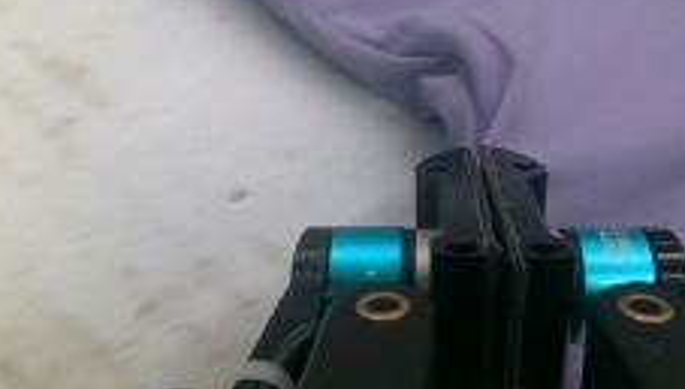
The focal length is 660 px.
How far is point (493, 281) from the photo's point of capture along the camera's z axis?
8.0 centimetres

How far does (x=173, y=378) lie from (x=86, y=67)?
0.067 metres

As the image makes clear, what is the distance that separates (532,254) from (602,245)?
0.48 inches

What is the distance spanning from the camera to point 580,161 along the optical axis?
0.433 ft

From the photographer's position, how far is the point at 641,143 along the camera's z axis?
5.48 inches

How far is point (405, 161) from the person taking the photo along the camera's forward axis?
134mm

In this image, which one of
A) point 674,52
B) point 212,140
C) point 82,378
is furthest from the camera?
point 674,52

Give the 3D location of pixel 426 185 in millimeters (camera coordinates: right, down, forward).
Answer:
(13, -1, 101)

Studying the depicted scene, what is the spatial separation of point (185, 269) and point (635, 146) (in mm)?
96

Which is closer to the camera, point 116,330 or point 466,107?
point 116,330

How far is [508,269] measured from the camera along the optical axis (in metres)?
0.078

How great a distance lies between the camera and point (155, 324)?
11.2 centimetres

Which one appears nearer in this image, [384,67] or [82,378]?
[82,378]

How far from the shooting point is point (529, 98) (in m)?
0.144

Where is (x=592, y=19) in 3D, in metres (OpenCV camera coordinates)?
(0.066, -0.046, 0.166)

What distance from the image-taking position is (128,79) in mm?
137

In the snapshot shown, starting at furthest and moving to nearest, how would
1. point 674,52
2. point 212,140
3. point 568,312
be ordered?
point 674,52
point 212,140
point 568,312

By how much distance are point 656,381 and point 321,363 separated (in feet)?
0.105

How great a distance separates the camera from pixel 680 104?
153mm

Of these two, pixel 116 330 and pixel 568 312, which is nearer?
pixel 568 312

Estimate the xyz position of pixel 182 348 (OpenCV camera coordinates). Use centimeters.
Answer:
(-2.6, 2.5, 11.1)

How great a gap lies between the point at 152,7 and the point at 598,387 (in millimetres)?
122

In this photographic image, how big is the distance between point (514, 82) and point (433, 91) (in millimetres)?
24
